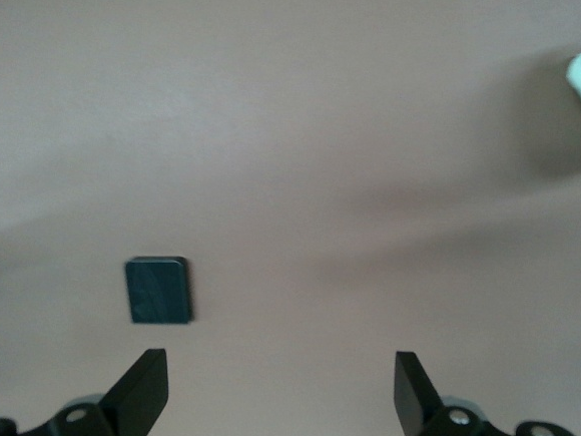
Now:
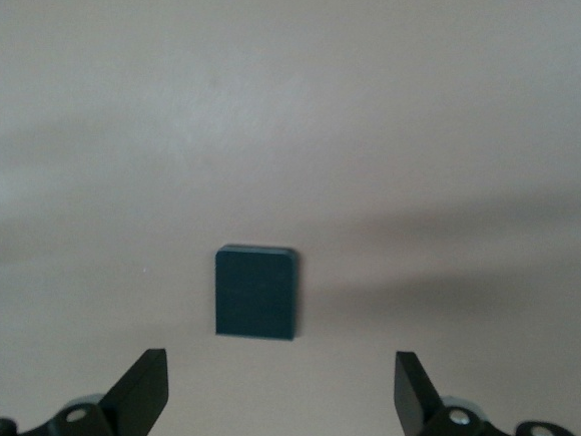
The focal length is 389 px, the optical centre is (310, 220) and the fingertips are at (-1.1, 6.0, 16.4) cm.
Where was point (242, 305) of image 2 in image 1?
[149, 301]
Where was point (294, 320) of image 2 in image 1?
[187, 309]
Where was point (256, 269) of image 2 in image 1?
[156, 274]
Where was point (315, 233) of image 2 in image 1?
[198, 245]
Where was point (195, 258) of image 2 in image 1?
[112, 268]
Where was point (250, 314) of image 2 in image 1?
[155, 307]
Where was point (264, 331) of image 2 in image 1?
[166, 319]
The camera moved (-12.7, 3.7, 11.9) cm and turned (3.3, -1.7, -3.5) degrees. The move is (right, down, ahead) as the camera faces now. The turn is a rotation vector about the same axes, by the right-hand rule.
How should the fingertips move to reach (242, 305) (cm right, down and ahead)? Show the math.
Match in image 1: (149, 301)
Lens distortion: small
With the camera's turn undone = (149, 301) rotated by (-3.3, 1.7, 3.5) degrees = (155, 314)
Shift in x = 155 - 242 = -87 px
Pixels from centre = 155 - 310 = -155 px
Depth = (focal length × move right - pixels from centre × move ahead) / shift = (389 × (-12.7) - (-155) × 11.9) / (-87) = (-4940.3 - (-1844.5)) / (-87) = -3095.8 / (-87) = 35.6 cm
Right of the camera = (x - centre x) × depth / focal length = (242 - 310) × 35.6 / 389 = -6.2 cm
Down from the camera = (y - centre y) × depth / focal length = (305 - 220) × 35.6 / 389 = 7.8 cm
Offset = (right, down, depth) - fingertips = (-6.2, 7.8, 35.6) - (-1.1, 6.0, 16.4) = (-5.1, 1.8, 19.2) cm
Between the fingers? no
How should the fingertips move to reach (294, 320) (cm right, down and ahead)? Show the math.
Match in image 1: (187, 309)
Lens distortion: small
With the camera's turn undone = (187, 309) rotated by (-3.3, 1.7, 3.5) degrees = (192, 325)
Shift in x = 192 - 294 = -102 px
Pixels from centre = 192 - 310 = -118 px
Depth = (focal length × move right - pixels from centre × move ahead) / shift = (389 × (-12.7) - (-118) × 11.9) / (-102) = (-4940.3 - (-1404.2)) / (-102) = -3536.1 / (-102) = 34.7 cm
Right of the camera = (x - centre x) × depth / focal length = (294 - 310) × 34.7 / 389 = -1.4 cm
Down from the camera = (y - centre y) × depth / focal length = (320 - 220) × 34.7 / 389 = 8.9 cm
Offset = (right, down, depth) - fingertips = (-1.4, 8.9, 34.7) - (-1.1, 6.0, 16.4) = (-0.3, 2.9, 18.3) cm
Between the fingers? no
